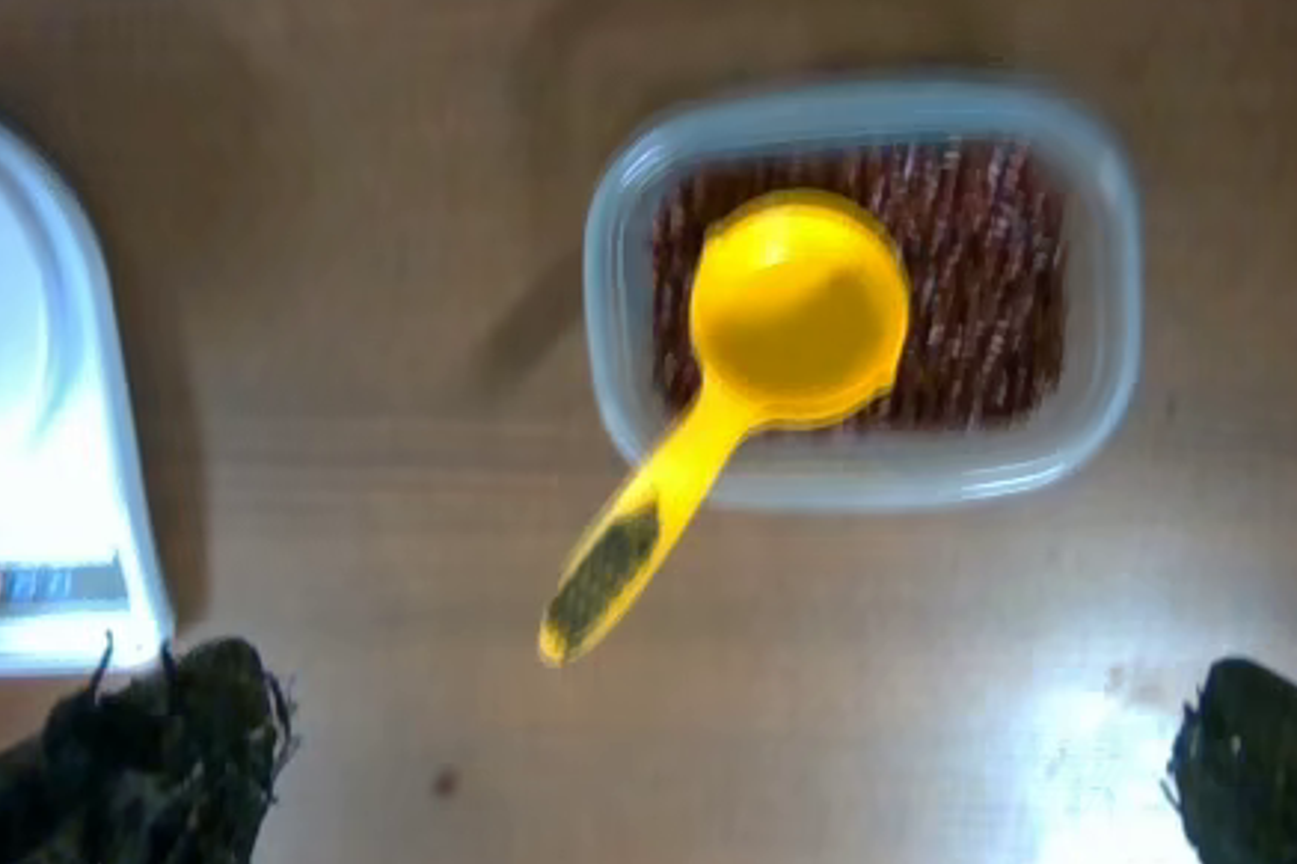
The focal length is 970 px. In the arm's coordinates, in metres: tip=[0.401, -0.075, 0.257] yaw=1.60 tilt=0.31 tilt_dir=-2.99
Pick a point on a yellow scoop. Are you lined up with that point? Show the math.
Yellow scoop: at (796, 304)
Going straight down, the gripper lands at: (769, 388)
Error right in the picture ≈ 0.008 m
Error up in the picture ≈ 0.024 m
Picture right, in the arm's axes = (cos(yaw), sin(yaw)) = (cos(1.60), sin(1.60)) = (-0.029, 1.000)
Picture up, in the arm's axes = (-sin(yaw), cos(yaw)) = (-1.000, -0.029)
Move = error right * picture right + error up * picture up = 0.008 * (-0.029, 1.000) + 0.024 * (-1.000, -0.029) = (-0.024, 0.007) m
New position = tip + move = (0.401, -0.075) + (-0.024, 0.007) = (0.377, -0.068) m
Length of the move = sqrt((-0.024)^2 + 0.007^2) = 0.025 m
Lined up (within 0.02 m)? 0.025 >= 0.02, so no
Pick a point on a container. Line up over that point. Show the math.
Container: at (877, 470)
Going straight down, the gripper lands at: (769, 388)
Error right in the picture ≈ 0.032 m
Error up in the picture ≈ -0.026 m
Picture right, in the arm's axes = (cos(yaw), sin(yaw)) = (cos(1.60), sin(1.60)) = (-0.029, 1.000)
Picture up, in the arm's axes = (-sin(yaw), cos(yaw)) = (-1.000, -0.029)
Move = error right * picture right + error up * picture up = 0.032 * (-0.029, 1.000) + (-0.026) * (-1.000, -0.029) = (0.025, 0.033) m
New position = tip + move = (0.401, -0.075) + (0.025, 0.033) = (0.426, -0.042) m
Length of the move = sqrt(0.025^2 + 0.033^2) = 0.041 m
Lined up to begin with (within 0.02 m)? 0.041 >= 0.02, so no
